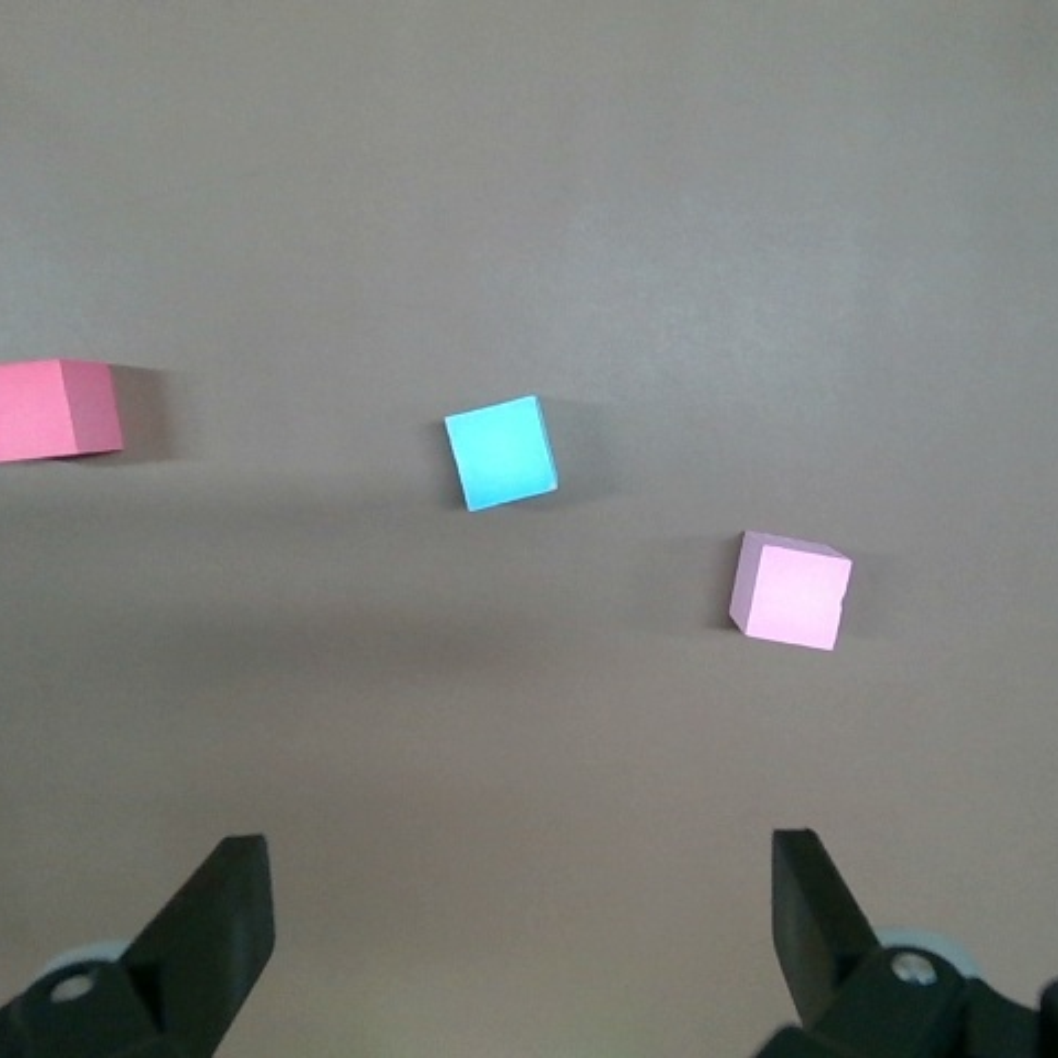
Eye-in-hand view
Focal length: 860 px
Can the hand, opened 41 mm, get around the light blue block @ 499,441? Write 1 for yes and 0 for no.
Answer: 0
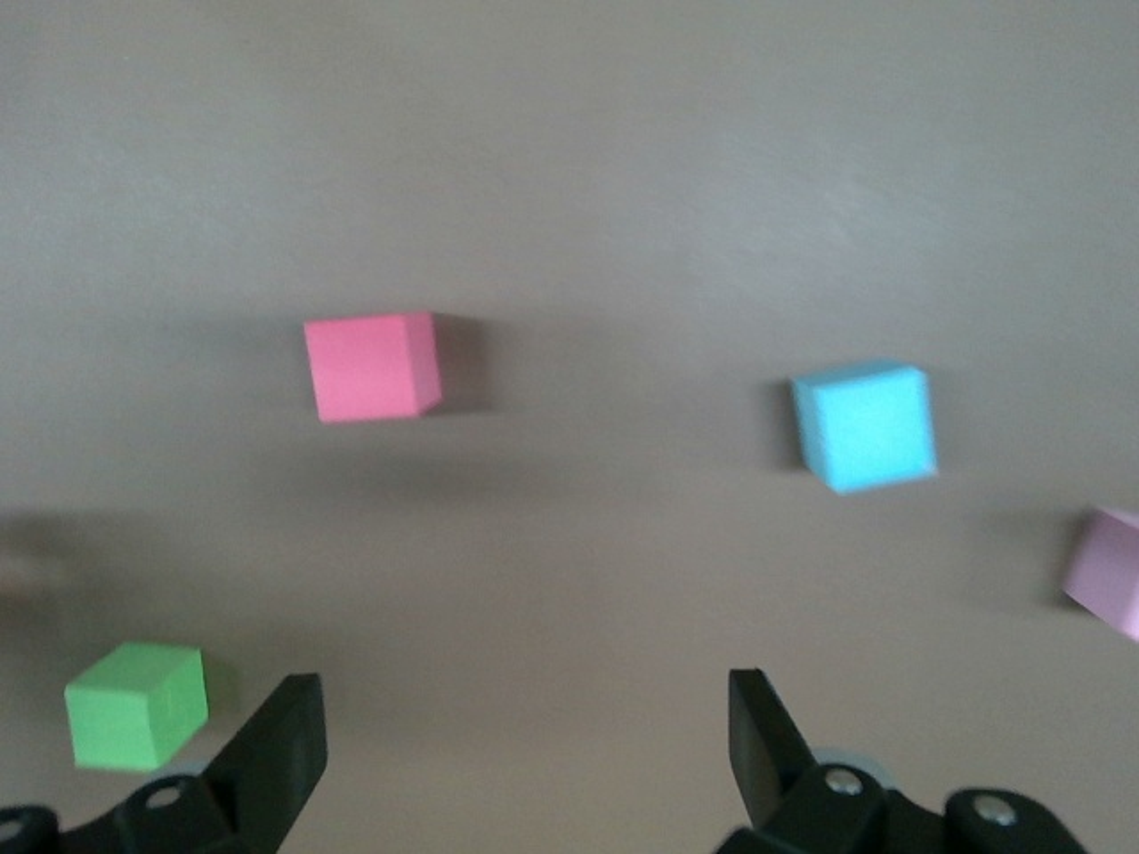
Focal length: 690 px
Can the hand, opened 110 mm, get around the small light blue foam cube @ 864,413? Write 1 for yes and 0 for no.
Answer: 1
